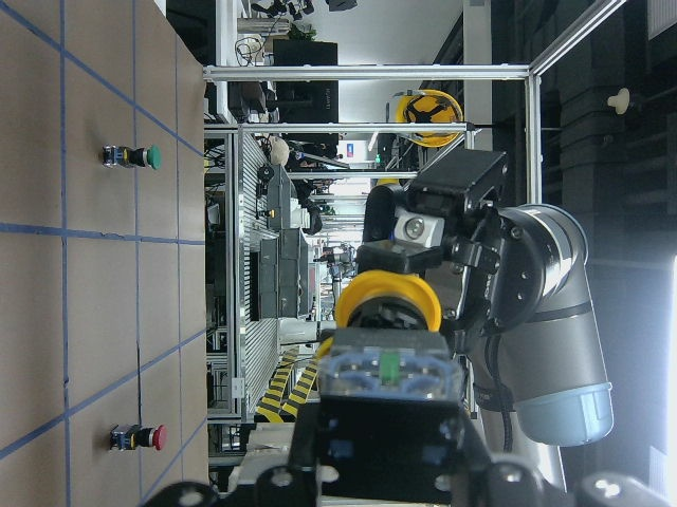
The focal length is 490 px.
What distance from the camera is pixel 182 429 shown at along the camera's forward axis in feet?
3.728

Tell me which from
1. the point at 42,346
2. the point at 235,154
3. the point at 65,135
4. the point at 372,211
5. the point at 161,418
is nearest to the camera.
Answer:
the point at 372,211

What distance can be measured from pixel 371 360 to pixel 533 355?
0.285m

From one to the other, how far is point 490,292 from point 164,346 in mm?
902

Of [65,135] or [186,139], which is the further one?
[186,139]

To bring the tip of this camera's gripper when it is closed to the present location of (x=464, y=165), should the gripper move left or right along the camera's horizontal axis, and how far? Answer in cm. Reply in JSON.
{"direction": "right", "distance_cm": 4.3}

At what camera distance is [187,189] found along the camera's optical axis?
118.7cm

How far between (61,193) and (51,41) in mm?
191

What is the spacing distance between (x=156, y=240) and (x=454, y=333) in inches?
33.83

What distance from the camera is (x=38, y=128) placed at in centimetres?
58.6

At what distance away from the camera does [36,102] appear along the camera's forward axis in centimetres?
58.1

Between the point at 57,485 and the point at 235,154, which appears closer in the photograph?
the point at 57,485

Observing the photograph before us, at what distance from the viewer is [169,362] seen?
3.433ft

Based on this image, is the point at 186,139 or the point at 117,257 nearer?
the point at 117,257

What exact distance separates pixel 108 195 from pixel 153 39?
389 millimetres

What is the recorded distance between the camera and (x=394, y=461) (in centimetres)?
13.0

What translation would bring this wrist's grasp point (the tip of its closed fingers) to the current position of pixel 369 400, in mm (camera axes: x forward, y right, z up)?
(-33, -5, 20)

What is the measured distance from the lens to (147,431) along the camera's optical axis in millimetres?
822

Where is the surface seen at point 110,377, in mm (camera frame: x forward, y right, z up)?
(773, -368, -198)

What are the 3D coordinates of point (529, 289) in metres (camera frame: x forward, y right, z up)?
(0.265, 0.101, -0.020)

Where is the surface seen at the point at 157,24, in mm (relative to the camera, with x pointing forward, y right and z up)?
(987, -377, 462)

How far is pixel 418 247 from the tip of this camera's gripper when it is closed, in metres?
0.069

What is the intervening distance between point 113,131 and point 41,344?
0.363 metres

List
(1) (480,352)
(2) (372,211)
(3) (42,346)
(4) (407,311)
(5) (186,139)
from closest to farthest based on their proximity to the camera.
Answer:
(4) (407,311) → (2) (372,211) → (1) (480,352) → (3) (42,346) → (5) (186,139)

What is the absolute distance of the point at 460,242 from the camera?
0.204 m

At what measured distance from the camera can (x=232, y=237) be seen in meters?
1.776

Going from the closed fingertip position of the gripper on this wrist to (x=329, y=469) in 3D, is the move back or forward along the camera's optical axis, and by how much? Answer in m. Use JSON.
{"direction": "back", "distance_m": 0.028}
